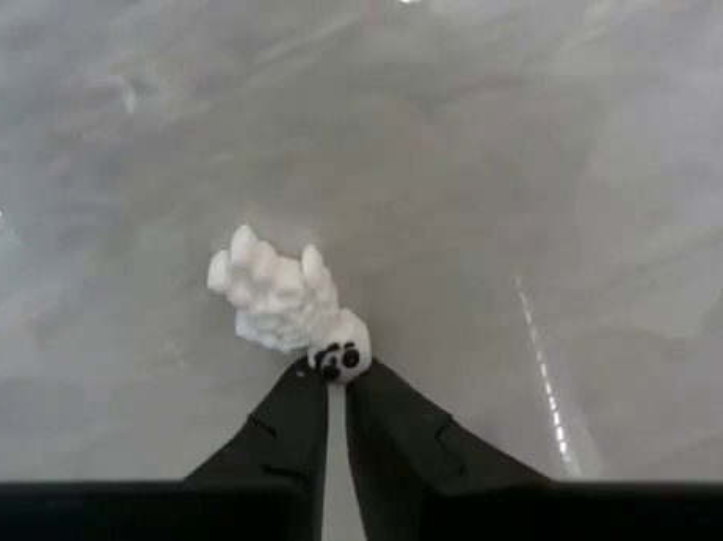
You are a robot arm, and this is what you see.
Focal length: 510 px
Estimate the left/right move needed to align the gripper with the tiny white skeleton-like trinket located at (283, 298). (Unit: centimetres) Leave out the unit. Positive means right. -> -1.1
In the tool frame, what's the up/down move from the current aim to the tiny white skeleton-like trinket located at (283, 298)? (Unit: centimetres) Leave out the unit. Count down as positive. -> -2.6
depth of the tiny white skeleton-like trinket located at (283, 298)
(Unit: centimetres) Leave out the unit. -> 8.1
